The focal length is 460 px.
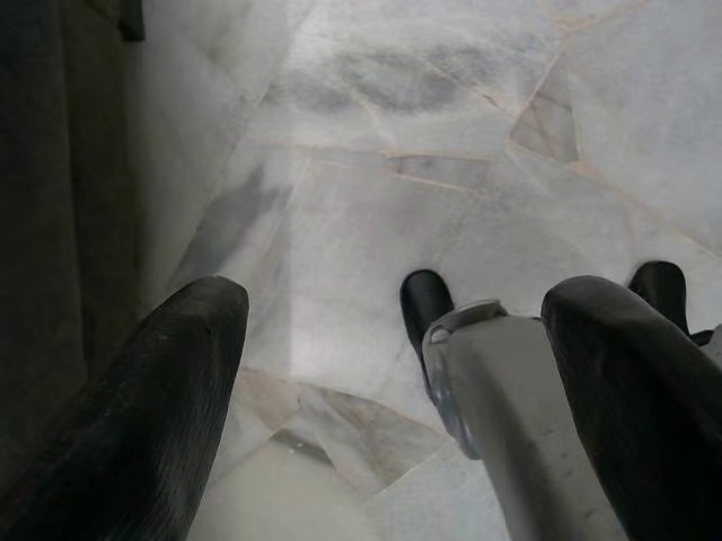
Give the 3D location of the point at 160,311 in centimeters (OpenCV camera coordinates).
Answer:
(-3.6, 0.7, 8.0)

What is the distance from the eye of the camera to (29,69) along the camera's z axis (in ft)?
1.175

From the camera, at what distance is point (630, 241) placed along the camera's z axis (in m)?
0.618

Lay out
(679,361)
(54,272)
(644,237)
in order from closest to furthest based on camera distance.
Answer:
(679,361) → (54,272) → (644,237)

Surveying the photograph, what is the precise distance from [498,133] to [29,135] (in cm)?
51.9

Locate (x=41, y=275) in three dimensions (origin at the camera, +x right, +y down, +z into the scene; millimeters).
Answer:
(-261, 4, 367)

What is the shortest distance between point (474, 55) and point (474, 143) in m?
0.117

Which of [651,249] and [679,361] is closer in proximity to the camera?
[679,361]

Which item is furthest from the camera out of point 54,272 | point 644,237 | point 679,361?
point 644,237

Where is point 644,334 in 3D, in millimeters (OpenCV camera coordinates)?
(44, 10, 72)

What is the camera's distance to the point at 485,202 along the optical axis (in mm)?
626

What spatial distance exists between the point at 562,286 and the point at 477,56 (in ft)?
1.980

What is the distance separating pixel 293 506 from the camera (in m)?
0.671

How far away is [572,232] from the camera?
0.622m

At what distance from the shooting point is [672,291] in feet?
1.989

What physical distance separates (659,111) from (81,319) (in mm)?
722

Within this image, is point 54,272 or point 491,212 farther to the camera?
point 491,212

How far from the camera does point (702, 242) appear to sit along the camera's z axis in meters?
0.613

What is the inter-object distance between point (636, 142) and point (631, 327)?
2.129ft

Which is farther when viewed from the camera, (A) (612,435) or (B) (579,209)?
(B) (579,209)

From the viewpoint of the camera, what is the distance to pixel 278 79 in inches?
25.02

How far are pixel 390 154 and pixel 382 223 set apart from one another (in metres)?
0.095

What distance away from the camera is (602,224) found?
0.619 metres
